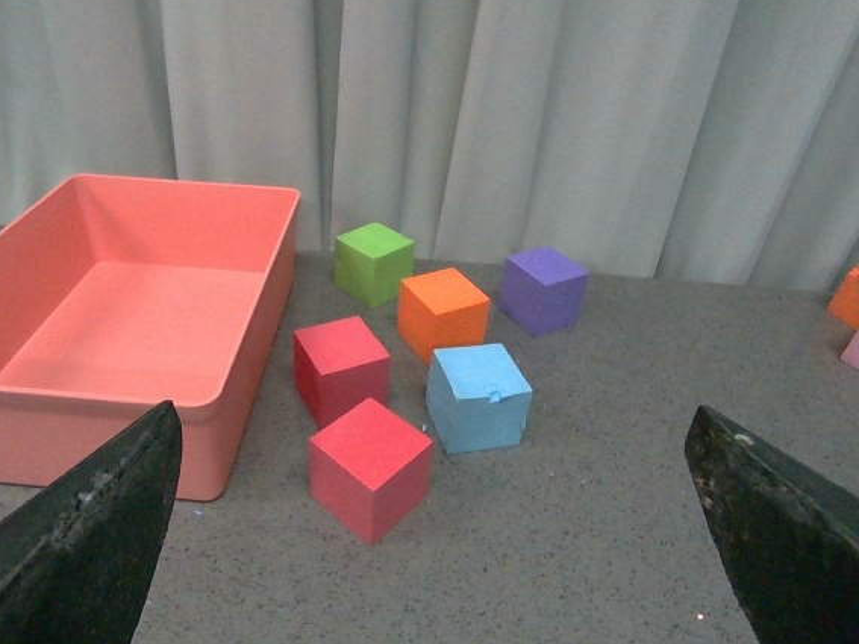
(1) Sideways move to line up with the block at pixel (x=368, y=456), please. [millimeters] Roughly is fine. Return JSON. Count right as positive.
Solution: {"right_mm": -11}
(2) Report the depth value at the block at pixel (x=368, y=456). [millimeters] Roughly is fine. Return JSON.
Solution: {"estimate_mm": 382}
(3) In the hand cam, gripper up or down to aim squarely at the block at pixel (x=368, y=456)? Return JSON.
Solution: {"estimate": "down"}
